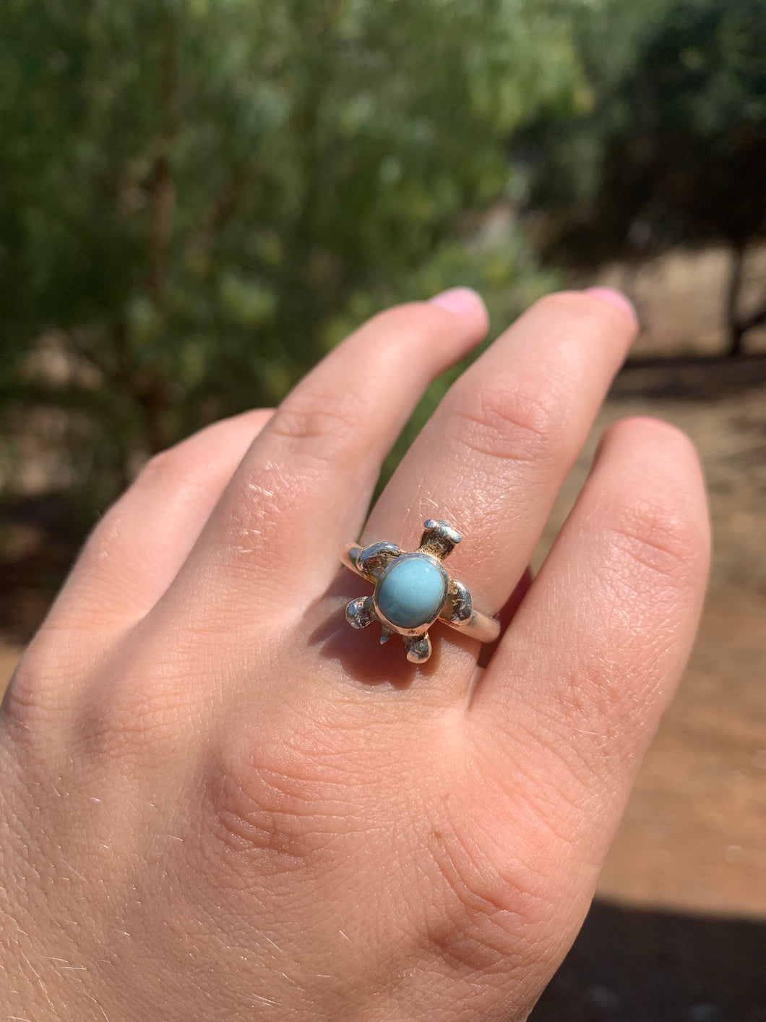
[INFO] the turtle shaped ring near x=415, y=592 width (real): 0.021 meters
